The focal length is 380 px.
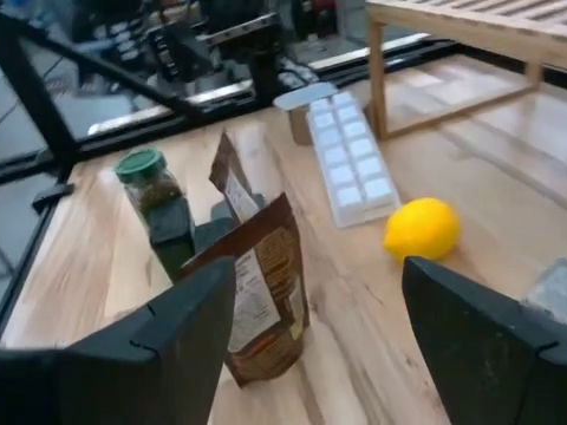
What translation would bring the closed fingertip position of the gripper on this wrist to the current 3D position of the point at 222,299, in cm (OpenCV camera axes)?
(-2.6, 0.2, -1.9)

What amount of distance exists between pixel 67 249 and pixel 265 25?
337mm

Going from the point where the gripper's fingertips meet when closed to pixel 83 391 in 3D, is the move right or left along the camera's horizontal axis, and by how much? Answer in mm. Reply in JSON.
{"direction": "left", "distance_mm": 32}

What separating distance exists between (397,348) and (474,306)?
211 millimetres

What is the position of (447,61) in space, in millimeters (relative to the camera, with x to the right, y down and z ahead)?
(298, -274, 687)

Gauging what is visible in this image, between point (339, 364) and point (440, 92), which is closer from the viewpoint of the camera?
point (339, 364)

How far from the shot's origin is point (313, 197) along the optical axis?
1.423 feet

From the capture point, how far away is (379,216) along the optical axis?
376mm

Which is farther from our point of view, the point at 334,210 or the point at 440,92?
the point at 440,92

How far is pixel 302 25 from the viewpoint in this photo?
416mm

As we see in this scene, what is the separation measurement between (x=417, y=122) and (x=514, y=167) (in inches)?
5.65

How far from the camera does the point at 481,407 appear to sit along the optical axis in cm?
7.2

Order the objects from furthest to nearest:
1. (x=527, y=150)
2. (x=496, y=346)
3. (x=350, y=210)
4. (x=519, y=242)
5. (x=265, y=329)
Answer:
(x=527, y=150)
(x=350, y=210)
(x=519, y=242)
(x=265, y=329)
(x=496, y=346)

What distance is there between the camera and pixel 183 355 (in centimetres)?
6.7

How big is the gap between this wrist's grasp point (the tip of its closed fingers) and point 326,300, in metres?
0.212

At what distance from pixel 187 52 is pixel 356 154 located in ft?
0.646

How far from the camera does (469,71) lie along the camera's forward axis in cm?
63.1

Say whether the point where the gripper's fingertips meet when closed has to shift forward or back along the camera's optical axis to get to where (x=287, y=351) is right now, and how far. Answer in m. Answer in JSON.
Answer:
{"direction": "forward", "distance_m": 0.155}

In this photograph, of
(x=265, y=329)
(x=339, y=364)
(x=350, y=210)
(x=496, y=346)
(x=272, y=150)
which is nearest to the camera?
(x=496, y=346)

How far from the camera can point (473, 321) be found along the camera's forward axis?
2.91 inches

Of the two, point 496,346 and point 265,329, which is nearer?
point 496,346

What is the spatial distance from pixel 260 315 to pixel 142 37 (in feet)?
0.956

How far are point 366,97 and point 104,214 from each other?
0.372 meters

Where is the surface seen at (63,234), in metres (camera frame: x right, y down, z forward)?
(-0.275, 0.027, 0.478)

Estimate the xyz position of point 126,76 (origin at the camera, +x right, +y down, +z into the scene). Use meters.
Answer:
(-0.242, -0.211, 0.590)

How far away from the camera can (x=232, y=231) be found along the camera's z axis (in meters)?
0.205

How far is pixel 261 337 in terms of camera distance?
0.244 m
